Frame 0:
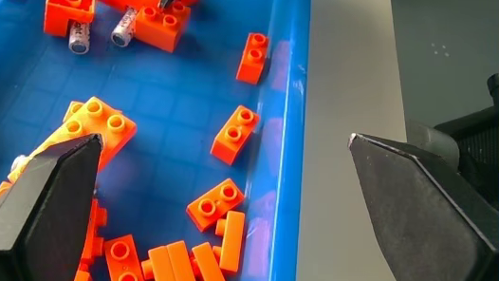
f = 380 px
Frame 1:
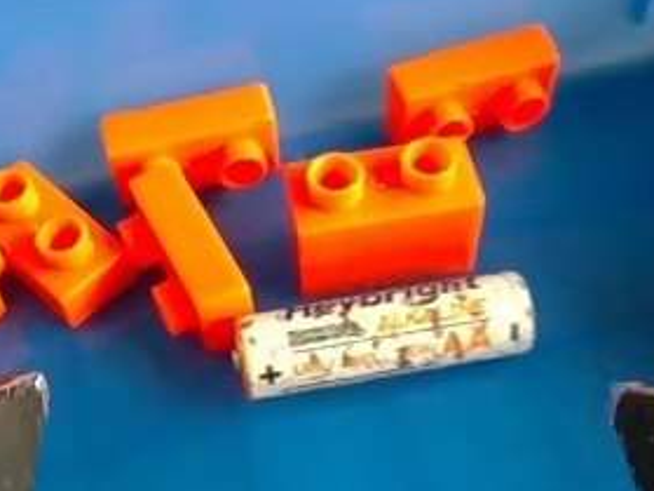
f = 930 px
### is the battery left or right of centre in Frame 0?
Left.

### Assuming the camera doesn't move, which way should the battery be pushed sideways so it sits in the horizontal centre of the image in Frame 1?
Left.

